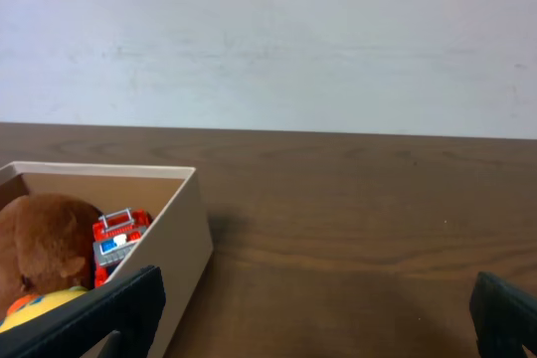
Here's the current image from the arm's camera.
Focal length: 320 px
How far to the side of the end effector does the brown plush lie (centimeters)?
Left by 21.7 centimeters
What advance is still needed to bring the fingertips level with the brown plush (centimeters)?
14.9 centimeters
